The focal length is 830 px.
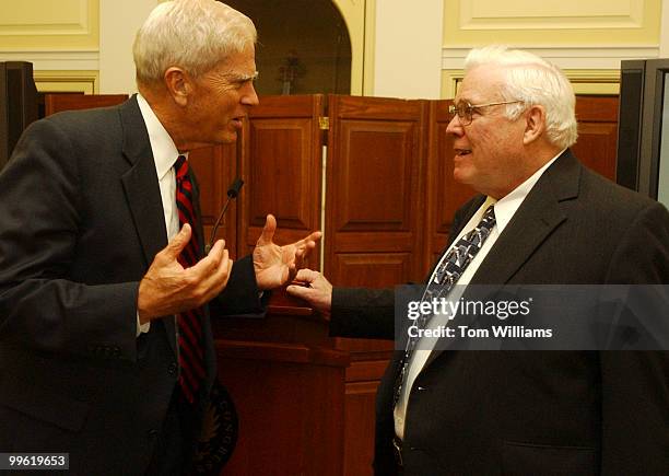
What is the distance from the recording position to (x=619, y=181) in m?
3.09

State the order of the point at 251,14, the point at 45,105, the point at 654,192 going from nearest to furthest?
the point at 654,192
the point at 45,105
the point at 251,14

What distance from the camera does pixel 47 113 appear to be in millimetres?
4453

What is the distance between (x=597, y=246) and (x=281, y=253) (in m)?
0.80

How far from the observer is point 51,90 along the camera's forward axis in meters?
4.93

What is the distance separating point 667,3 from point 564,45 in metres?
0.53

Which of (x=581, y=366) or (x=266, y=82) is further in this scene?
(x=266, y=82)

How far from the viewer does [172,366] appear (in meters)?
1.72

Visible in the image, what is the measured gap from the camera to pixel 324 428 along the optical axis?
211 centimetres

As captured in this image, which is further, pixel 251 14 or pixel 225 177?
pixel 251 14

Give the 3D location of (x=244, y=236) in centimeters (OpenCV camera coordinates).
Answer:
(-46, -1, 423)

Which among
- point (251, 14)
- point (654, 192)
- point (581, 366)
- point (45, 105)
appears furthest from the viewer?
point (251, 14)

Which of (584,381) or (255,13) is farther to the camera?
(255,13)

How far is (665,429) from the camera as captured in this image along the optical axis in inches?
65.2

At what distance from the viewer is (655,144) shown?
120 inches

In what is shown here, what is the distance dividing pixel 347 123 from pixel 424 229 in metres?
0.69

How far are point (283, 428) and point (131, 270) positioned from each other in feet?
2.25

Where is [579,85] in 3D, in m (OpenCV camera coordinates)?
(1.29, -0.80, 4.38)

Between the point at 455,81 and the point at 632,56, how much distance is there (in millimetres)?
910

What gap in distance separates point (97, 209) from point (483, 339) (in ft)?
2.75

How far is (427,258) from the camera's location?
4.28 m

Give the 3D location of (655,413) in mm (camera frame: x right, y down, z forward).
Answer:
(634, 345, 1646)

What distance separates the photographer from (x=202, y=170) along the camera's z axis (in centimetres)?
426
